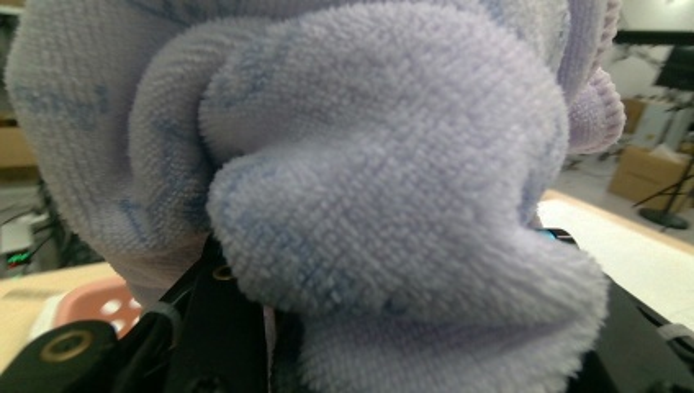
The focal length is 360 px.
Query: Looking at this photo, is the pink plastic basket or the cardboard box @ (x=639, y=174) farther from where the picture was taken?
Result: cardboard box
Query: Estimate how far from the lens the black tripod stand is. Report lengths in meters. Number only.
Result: 2.372
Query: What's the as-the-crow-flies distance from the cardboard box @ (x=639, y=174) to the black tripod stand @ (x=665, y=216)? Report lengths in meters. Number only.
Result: 0.352
